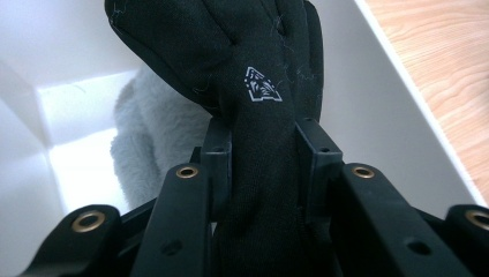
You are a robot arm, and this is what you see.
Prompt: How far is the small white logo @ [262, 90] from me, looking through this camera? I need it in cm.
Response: 9.8 cm from the camera.

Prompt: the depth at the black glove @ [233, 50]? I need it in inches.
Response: The depth is 4.0 in.

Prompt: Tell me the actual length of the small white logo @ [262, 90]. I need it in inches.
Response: My estimate is 0.6 in.

